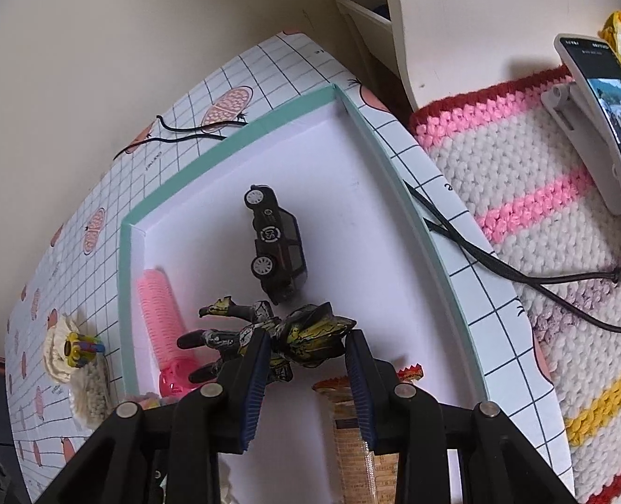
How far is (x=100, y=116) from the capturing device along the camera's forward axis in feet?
1.062

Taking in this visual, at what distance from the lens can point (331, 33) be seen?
1.158 feet

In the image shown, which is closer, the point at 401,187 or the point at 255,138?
the point at 401,187

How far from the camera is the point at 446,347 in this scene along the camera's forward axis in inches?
5.04

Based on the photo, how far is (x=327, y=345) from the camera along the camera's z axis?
0.117 meters

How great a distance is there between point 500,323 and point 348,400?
8.8 cm

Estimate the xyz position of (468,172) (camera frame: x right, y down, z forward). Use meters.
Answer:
(0.103, -0.052, 0.161)

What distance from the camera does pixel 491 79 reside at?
6.13 inches

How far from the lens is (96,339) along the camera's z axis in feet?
0.790

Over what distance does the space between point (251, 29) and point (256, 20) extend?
17mm

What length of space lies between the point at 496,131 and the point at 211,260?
0.757 feet

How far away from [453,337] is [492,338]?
0.024m

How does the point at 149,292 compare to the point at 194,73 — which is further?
the point at 194,73

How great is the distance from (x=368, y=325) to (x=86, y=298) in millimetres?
352

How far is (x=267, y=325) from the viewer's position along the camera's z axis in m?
0.129

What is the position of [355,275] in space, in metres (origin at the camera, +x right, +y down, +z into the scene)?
(0.025, 0.013, 0.161)

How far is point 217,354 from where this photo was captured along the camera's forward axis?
181mm

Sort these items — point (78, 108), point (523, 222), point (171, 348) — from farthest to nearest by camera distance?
point (78, 108)
point (171, 348)
point (523, 222)

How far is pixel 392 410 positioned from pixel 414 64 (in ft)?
0.615

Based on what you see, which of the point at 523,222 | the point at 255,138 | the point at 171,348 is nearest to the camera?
the point at 523,222

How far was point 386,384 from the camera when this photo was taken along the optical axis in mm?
80

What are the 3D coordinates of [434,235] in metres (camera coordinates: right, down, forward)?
(0.071, -0.010, 0.153)

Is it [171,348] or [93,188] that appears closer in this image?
[171,348]
